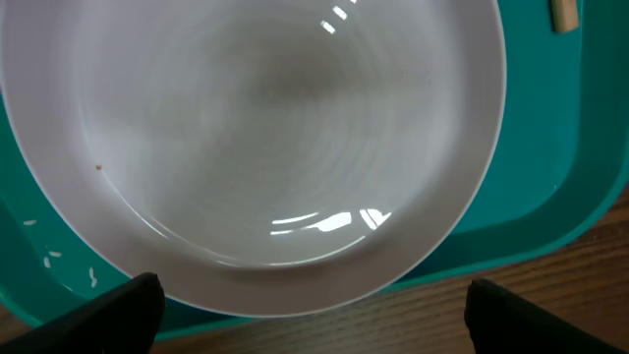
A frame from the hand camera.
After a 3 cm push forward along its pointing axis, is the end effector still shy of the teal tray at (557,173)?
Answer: yes
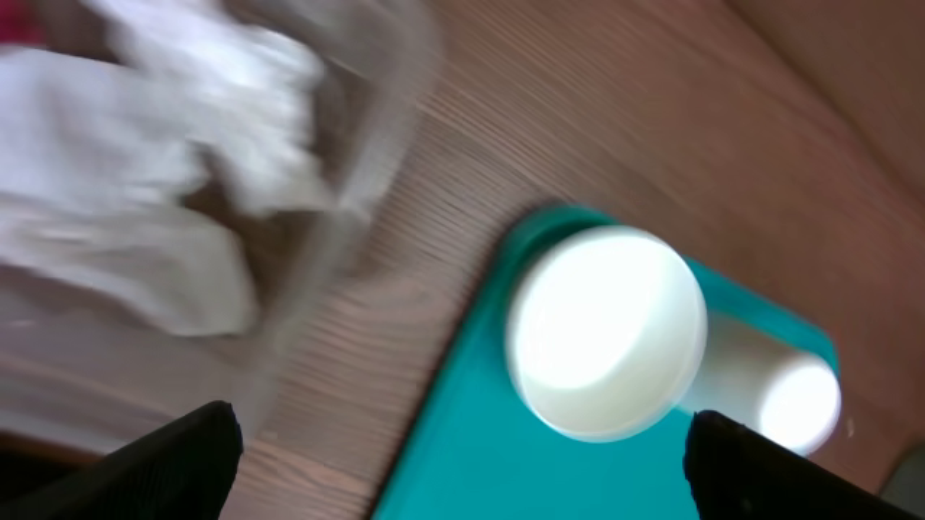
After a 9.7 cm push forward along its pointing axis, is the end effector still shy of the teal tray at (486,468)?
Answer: yes
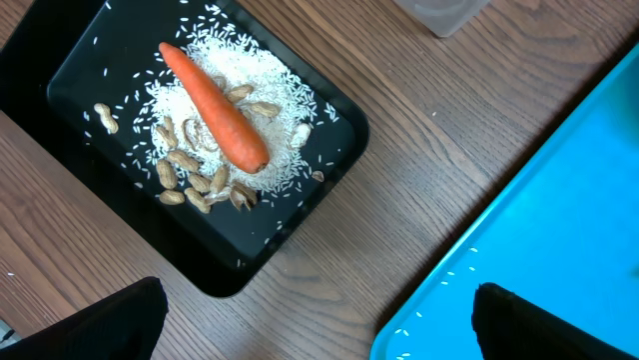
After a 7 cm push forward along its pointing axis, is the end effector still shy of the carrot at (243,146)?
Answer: yes
